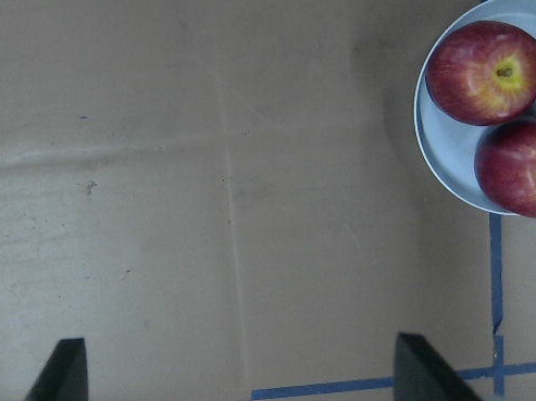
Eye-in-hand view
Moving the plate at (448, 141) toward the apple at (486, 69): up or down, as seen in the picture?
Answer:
up
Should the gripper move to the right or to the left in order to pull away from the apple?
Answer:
left
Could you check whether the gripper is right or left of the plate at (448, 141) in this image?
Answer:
left
